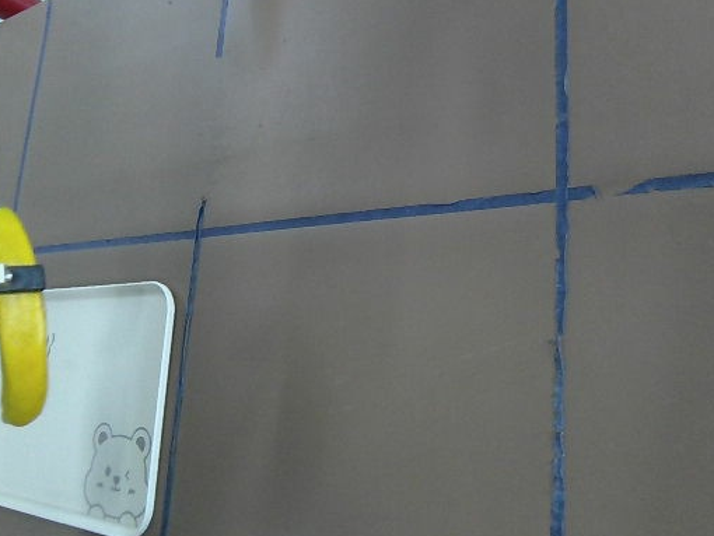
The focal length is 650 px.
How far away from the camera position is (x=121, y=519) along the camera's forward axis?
27.58 inches

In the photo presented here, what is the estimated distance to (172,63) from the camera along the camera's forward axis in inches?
31.28

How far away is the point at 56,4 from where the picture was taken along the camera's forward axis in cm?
99.5

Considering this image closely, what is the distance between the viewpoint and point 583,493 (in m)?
0.43

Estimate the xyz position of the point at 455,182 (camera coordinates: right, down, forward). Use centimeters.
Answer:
(8.2, -7.1, 53.3)

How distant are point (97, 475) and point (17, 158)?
511 mm

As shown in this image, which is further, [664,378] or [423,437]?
[423,437]

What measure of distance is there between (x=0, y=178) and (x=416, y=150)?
73.6 centimetres

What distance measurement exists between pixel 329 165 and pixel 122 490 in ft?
1.35

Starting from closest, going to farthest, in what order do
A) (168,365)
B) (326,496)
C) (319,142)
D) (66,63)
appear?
(326,496)
(319,142)
(168,365)
(66,63)

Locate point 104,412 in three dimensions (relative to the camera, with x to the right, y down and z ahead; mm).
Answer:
(-285, 163, 747)

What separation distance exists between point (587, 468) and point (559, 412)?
0.04 meters

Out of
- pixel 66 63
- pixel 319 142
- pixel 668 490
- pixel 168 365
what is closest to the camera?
pixel 668 490

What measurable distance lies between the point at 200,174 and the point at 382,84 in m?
0.24

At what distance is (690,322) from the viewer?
1.354 feet

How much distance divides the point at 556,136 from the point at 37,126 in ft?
2.59

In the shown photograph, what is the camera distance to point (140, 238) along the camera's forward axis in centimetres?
77.1

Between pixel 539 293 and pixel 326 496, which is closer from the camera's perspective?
pixel 539 293

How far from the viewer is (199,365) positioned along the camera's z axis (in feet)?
2.21

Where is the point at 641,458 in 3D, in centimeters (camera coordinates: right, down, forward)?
(18.5, 12.4, 41.7)

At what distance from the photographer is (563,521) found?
0.44 m

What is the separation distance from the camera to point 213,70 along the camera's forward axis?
74.5cm

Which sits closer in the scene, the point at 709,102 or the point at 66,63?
the point at 709,102
